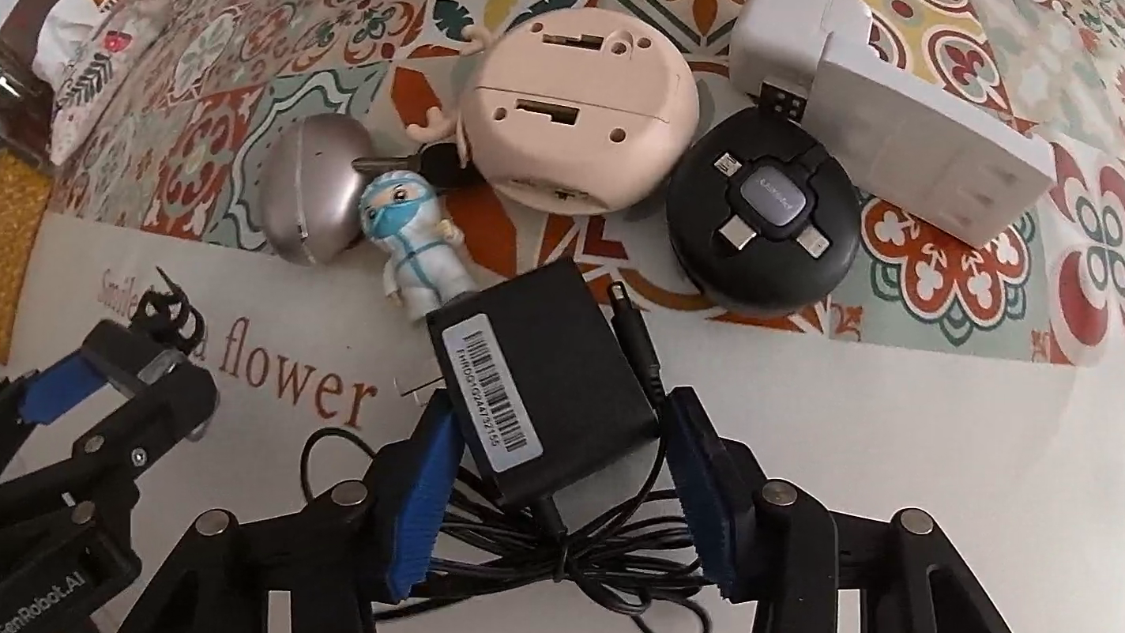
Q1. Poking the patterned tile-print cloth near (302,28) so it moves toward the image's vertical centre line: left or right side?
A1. left

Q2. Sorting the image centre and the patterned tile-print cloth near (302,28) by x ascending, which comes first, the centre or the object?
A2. the object

